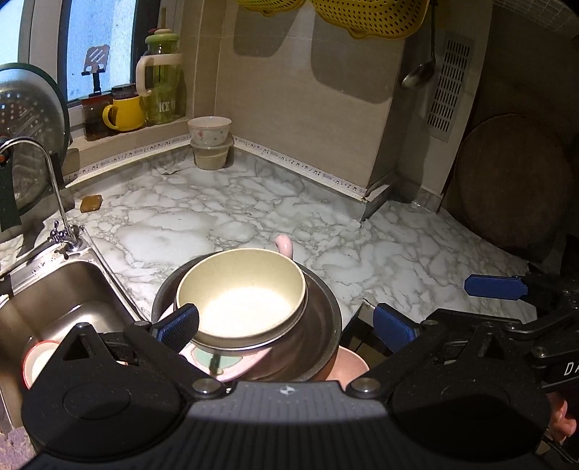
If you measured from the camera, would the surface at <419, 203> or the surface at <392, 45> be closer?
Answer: the surface at <392, 45>
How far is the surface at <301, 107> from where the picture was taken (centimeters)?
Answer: 55.7 centimetres
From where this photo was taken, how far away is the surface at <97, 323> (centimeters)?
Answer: 44.1 centimetres
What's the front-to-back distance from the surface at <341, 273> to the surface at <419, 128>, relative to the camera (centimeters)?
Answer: 17.7 centimetres
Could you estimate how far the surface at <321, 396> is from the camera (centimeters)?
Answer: 5.5 centimetres
